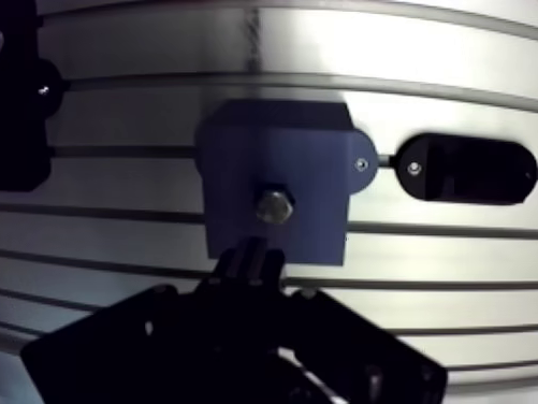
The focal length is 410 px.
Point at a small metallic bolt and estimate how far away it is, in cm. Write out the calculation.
Pixel: (275, 207)
Endpoints: (257, 207), (292, 207)
Size in pixels = 292 - 257 = 35 px
True size ~ 1.7 cm
Distance = focal length * true size / size in pixels = 410 * 1.7 / 35 = 19.9 cm
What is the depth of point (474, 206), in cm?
28.5
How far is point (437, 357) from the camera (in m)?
0.354
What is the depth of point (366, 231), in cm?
29.5
